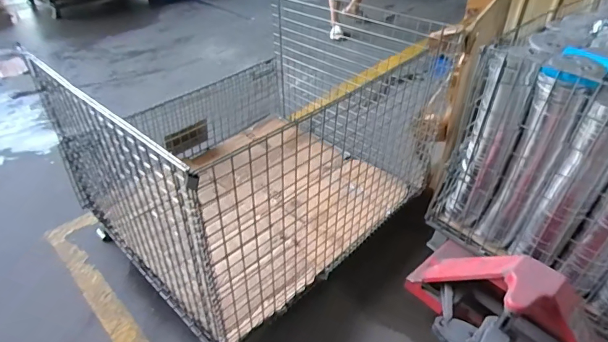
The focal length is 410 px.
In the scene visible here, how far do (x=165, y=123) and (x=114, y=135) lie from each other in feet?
3.088

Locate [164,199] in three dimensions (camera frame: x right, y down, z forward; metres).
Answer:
(-0.346, 0.070, 0.988)

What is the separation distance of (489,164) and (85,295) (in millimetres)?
1606

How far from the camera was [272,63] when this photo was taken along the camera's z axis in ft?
7.510

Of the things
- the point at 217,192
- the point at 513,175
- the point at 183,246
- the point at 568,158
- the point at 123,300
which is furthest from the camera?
the point at 123,300

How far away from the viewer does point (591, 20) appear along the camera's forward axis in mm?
1557

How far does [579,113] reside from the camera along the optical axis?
1.190 meters

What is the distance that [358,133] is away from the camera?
1.270 metres

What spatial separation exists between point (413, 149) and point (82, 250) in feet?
4.988

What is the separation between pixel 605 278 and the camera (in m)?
1.362

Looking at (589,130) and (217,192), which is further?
(589,130)

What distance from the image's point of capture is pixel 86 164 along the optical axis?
1565 millimetres

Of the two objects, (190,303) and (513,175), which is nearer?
(190,303)

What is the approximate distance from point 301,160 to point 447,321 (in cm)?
71.9

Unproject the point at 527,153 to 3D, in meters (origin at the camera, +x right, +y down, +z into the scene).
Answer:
(0.719, -0.057, 1.367)

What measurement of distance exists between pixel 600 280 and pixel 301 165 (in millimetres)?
1061

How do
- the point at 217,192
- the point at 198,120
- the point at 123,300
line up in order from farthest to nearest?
the point at 198,120
the point at 123,300
the point at 217,192

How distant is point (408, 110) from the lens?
57.93 inches

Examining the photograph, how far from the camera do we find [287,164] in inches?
41.59

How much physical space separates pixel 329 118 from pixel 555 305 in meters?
0.764

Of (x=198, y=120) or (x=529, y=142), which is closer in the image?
(x=529, y=142)

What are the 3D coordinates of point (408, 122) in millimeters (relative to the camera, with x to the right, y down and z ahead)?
(376, -178, 1520)

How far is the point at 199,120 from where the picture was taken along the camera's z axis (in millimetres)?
2109
